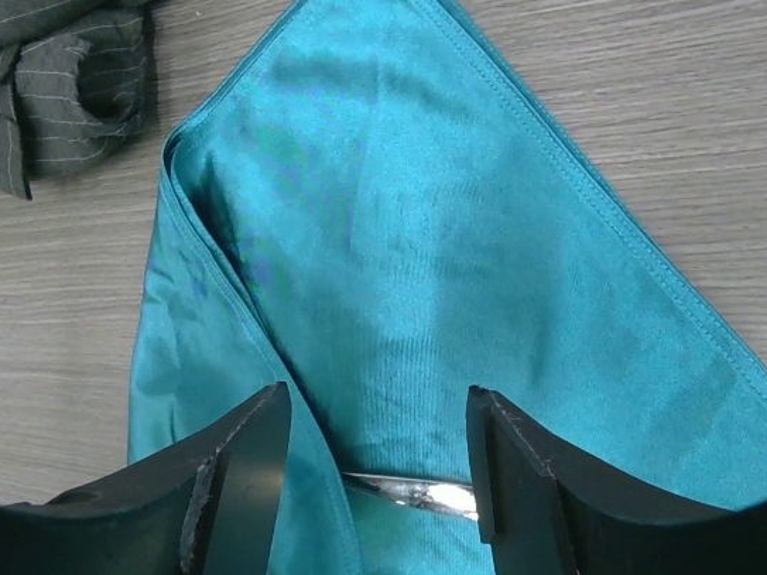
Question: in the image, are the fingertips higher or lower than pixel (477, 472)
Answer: Higher.

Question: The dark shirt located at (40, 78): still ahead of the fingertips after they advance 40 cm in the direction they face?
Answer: No.

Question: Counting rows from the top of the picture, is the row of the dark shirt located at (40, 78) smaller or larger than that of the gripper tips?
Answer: Smaller.

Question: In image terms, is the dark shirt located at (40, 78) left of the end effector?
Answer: Yes.

